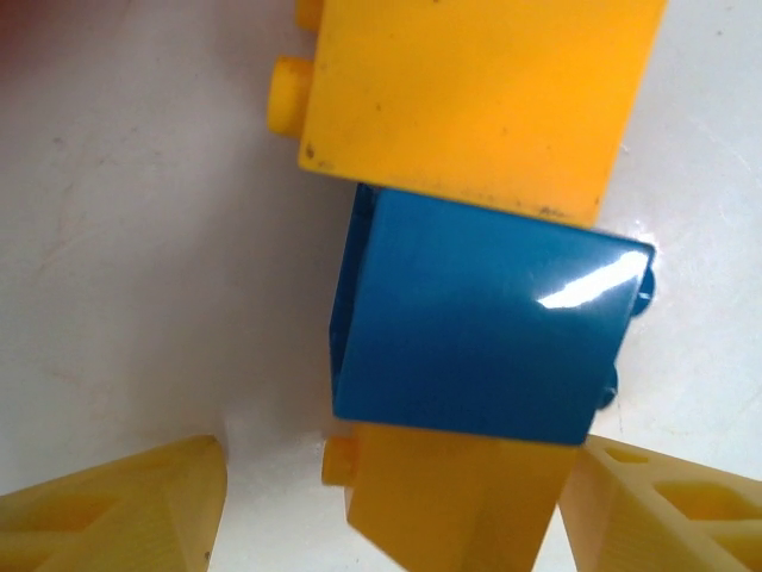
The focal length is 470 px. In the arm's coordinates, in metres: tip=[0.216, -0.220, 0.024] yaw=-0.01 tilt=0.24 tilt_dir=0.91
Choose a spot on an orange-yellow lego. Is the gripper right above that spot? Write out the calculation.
Orange-yellow lego: pixel (445, 501)
Spot straight below the gripper: (389, 459)
Gap right in the picture ≈ 0.006 m
Gap up in the picture ≈ 0.006 m (measured parallel to the ground, though from here the point appears below the landing spot)
Picture right, in the arm's axes = (cos(yaw), sin(yaw)) = (cos(-0.01), sin(-0.01)) = (1.000, -0.010)
Picture up, in the arm's axes = (-sin(yaw), cos(yaw)) = (0.010, 1.000)
Move = gap right × picture right + gap up × picture up = 0.006 × (1.000, -0.010) + 0.006 × (0.010, 1.000) = (0.006, 0.006) m
Target = tip + move = (0.216, -0.220) + (0.006, 0.006) = (0.222, -0.214) m
Length of the move = √(0.006² + 0.006²) = 0.008 m
Lined up (within 0.02 m)? 0.008 < 0.02, so yes
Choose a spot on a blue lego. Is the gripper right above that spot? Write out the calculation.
Blue lego: pixel (480, 321)
Spot straight below the gripper: (389, 459)
Gap right in the picture ≈ 0.009 m
Gap up in the picture ≈ 0.037 m
Picture right, in the arm's axes = (cos(yaw), sin(yaw)) = (cos(-0.01), sin(-0.01)) = (1.000, -0.010)
Picture up, in the arm's axes = (-sin(yaw), cos(yaw)) = (0.010, 1.000)
Move = gap right × picture right + gap up × picture up = 0.009 × (1.000, -0.010) + 0.037 × (0.010, 1.000) = (0.009, 0.037) m
Target = tip + move = (0.216, -0.220) + (0.009, 0.037) = (0.225, -0.183) m
Length of the move = √(0.009² + 0.037²) = 0.038 m
Lined up (within 0.02 m)? 0.038 ≥ 0.02, so no
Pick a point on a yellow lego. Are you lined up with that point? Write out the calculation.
Yellow lego: pixel (493, 104)
Spot straight below the gripper: (389, 459)
Gap right in the picture ≈ 0.009 m
Gap up in the picture ≈ 0.063 m
Picture right, in the arm's axes = (cos(yaw), sin(yaw)) = (cos(-0.01), sin(-0.01)) = (1.000, -0.010)
Picture up, in the arm's axes = (-sin(yaw), cos(yaw)) = (0.010, 1.000)
Move = gap right × picture right + gap up × picture up = 0.009 × (1.000, -0.010) + 0.063 × (0.010, 1.000) = (0.010, 0.063) m
Target = tip + move = (0.216, -0.220) + (0.010, 0.063) = (0.226, -0.157) m
Length of the move = √(0.010² + 0.063²) = 0.064 m
Lined up (within 0.02 m)? 0.064 ≥ 0.02, so no
